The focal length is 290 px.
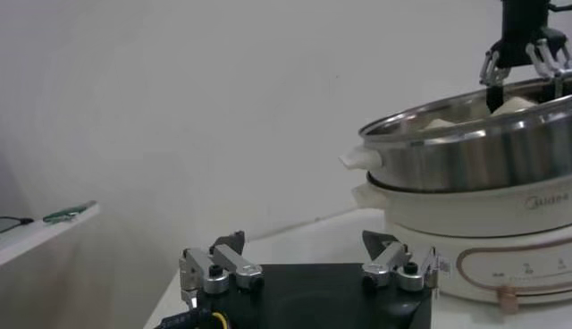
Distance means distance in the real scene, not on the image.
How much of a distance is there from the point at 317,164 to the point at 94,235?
0.578 metres

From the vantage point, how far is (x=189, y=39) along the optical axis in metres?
0.653

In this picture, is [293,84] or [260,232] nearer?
[293,84]

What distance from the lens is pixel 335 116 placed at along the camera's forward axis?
70.3 cm

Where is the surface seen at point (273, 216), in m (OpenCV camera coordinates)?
(-0.039, 0.123, 0.735)

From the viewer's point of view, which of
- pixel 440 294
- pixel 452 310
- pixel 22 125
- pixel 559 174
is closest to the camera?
pixel 559 174

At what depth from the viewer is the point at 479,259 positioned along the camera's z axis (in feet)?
1.053

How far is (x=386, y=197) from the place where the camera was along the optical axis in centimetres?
39.5

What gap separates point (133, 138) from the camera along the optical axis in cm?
68.2

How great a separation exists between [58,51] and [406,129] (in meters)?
0.752

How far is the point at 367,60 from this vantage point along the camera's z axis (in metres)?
0.684

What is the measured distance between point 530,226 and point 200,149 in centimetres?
61.5

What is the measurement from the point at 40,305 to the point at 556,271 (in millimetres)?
1037

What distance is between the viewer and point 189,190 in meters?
0.712

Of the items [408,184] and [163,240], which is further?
[163,240]

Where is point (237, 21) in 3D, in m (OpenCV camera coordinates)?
(-0.115, -0.326, 0.653)

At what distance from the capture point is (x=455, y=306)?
353mm

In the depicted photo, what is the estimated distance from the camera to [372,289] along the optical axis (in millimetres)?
152

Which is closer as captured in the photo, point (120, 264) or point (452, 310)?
point (452, 310)

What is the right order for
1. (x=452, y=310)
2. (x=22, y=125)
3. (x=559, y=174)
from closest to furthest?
(x=559, y=174), (x=452, y=310), (x=22, y=125)

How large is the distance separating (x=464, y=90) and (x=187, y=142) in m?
0.680

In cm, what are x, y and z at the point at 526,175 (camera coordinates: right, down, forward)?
(22.7, 0.8, 27.6)

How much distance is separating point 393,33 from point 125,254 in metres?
0.841
